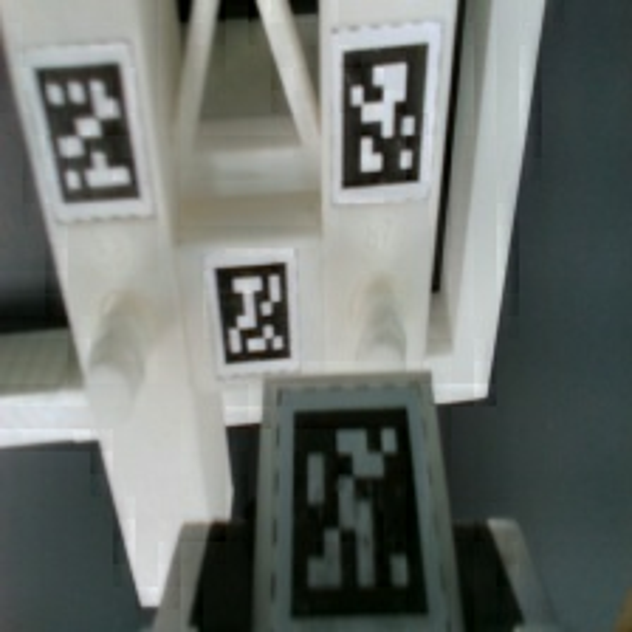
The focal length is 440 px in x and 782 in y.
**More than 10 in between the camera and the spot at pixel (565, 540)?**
Yes

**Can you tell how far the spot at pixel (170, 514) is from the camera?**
Approximately 15.5 cm

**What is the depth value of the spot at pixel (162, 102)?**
Approximately 11.2 cm

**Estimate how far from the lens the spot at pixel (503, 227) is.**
Approximately 20.7 cm

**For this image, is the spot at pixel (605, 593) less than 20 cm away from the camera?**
No

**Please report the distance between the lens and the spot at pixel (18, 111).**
Approximately 20.8 cm

